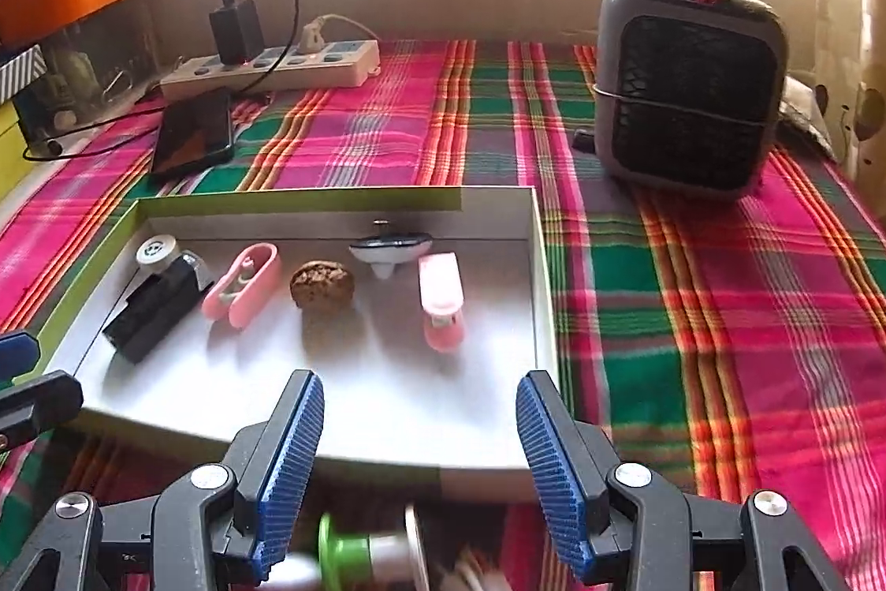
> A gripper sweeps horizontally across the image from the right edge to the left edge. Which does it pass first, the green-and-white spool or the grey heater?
the grey heater
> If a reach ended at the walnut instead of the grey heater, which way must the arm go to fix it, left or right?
right
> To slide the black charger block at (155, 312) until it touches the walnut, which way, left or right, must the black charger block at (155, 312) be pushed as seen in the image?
right
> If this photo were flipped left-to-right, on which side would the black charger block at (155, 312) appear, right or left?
right
